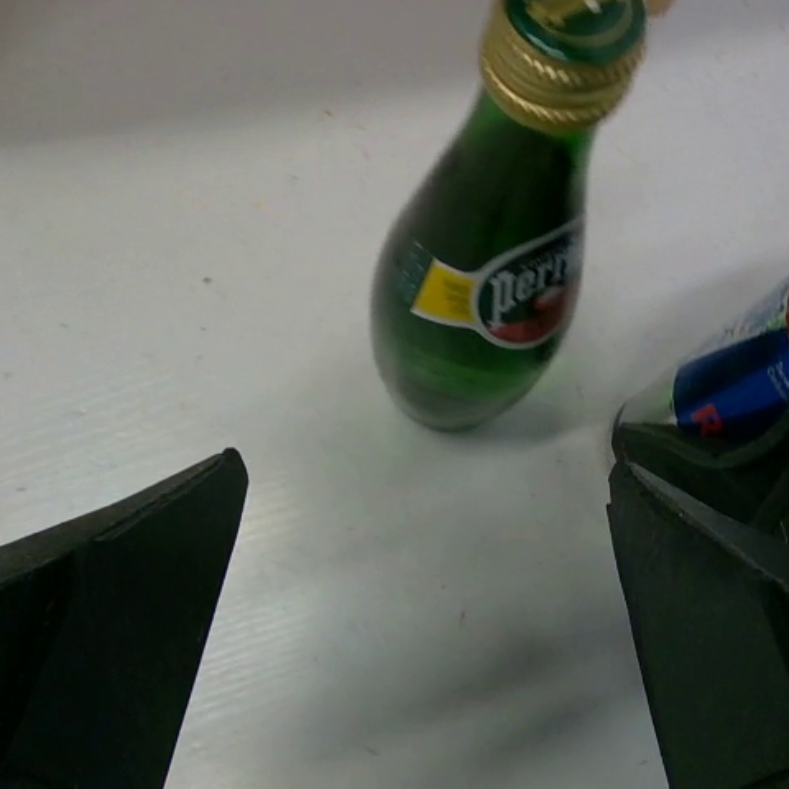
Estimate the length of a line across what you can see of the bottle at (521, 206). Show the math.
Physical size ≈ 4.2 cm
Endpoints: (425, 177), (584, 225)
Size in the image = √((584 − 425)² + (225 − 177)²) = 166 px
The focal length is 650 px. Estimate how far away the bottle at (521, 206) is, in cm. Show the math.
Depth = focal length × physical size ÷ size in the image = 650 × 4.2 ÷ 166 = 16.4 cm
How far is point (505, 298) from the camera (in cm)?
16.5
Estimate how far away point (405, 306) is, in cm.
18.4
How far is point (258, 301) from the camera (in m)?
0.282
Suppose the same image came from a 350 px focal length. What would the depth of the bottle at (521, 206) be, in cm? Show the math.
Depth = focal length × physical size ÷ size in the image = 350 × 4.2 ÷ 166 = 8.9 cm
